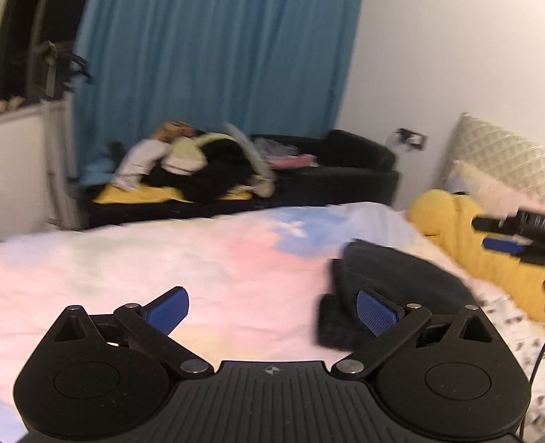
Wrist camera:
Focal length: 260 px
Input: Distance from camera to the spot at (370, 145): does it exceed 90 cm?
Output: Yep.
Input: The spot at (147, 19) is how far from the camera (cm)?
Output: Around 94.3 cm.
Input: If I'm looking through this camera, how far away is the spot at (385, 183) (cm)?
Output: Around 132.5 cm.
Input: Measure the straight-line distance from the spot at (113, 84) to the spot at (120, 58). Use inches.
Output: Around 5.6 in.
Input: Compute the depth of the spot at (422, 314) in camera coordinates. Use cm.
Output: Around 8.2 cm.
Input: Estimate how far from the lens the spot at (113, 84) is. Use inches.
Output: Around 41.3 in.
